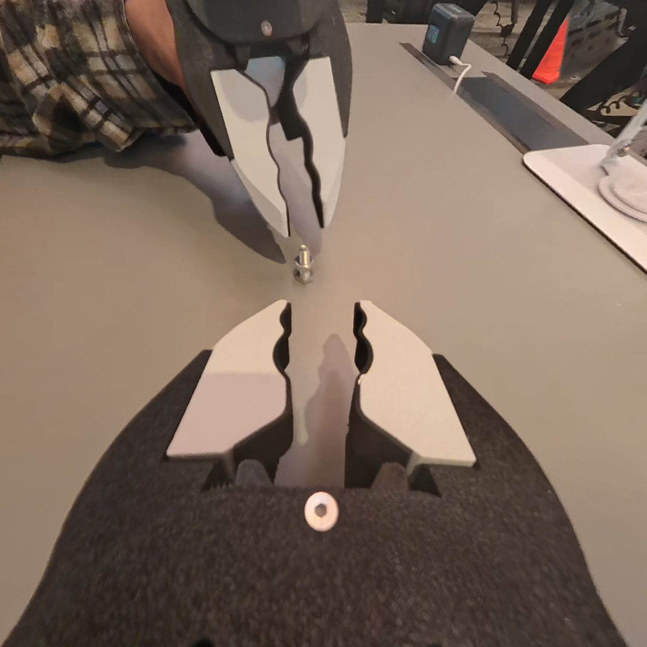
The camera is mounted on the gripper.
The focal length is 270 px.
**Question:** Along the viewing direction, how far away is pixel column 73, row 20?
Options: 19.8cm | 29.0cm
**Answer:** 19.8cm

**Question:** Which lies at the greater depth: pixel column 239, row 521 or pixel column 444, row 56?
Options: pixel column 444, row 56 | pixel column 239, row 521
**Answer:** pixel column 444, row 56

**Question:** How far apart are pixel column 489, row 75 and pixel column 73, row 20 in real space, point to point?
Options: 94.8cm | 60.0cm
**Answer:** 60.0cm

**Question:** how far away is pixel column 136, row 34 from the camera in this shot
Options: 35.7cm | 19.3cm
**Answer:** 19.3cm

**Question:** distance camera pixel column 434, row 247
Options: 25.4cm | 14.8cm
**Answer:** 25.4cm

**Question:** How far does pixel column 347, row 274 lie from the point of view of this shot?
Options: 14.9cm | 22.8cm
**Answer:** 22.8cm

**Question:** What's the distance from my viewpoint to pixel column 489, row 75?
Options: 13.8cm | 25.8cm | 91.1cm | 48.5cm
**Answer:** 48.5cm

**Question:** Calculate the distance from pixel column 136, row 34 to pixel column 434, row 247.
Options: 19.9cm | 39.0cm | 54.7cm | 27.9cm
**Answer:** 27.9cm

